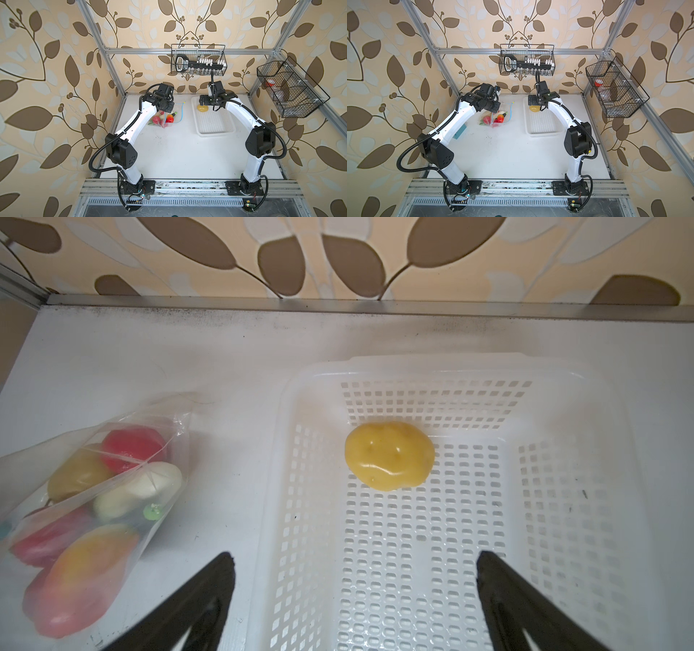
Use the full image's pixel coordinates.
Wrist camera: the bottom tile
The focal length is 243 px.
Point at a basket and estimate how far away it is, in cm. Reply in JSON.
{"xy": [432, 362], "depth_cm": 20.3}
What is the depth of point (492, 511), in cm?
26.1
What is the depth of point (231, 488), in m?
0.32
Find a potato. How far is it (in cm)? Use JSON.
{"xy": [389, 456], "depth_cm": 23.9}
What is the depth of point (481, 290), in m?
0.33
